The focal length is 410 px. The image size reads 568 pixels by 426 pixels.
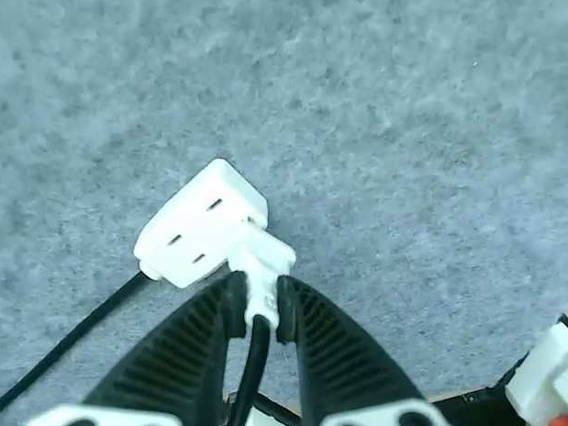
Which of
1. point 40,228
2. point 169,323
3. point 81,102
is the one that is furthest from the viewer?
point 40,228

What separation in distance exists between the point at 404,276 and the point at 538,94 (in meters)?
0.10

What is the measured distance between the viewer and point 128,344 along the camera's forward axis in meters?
0.20

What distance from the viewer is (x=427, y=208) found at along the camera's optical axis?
180mm

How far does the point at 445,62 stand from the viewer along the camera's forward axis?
0.15 meters

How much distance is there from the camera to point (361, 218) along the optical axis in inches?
7.08

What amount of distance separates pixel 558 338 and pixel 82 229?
236mm

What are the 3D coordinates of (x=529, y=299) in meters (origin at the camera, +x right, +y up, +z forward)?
(0.126, -0.044, 0.209)

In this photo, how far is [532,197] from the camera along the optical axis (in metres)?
0.18

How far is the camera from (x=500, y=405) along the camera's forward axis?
0.787 feet

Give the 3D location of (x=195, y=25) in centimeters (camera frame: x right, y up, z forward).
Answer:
(-2.9, 6.3, 13.9)

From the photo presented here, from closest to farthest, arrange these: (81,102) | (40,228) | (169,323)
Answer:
(169,323) → (81,102) → (40,228)

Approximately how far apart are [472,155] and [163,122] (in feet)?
0.41

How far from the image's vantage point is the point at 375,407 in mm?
78

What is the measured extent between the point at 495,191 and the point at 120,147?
0.15 m

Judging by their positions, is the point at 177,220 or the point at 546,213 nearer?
the point at 177,220

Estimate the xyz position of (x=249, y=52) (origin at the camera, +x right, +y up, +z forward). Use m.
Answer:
(-0.012, 0.056, 0.145)

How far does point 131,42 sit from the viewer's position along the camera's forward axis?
14.0 cm

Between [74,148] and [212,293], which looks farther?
[74,148]

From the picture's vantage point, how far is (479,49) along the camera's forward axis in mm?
150

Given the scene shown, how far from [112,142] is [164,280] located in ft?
0.22

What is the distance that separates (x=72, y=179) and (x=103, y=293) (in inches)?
2.20
